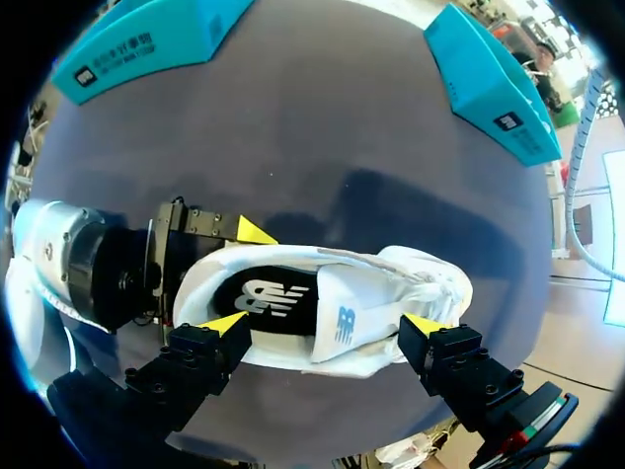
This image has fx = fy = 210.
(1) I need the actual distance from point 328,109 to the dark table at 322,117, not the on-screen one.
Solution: I'd say 0.016 meters.
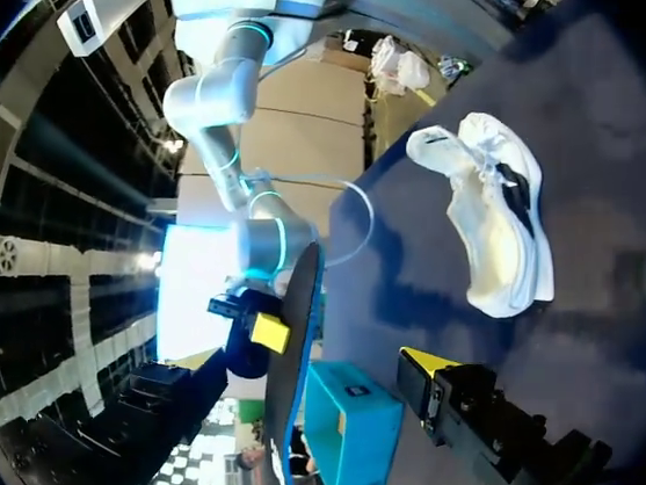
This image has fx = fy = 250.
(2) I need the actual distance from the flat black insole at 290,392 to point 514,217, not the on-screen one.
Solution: I'd say 0.260 meters.
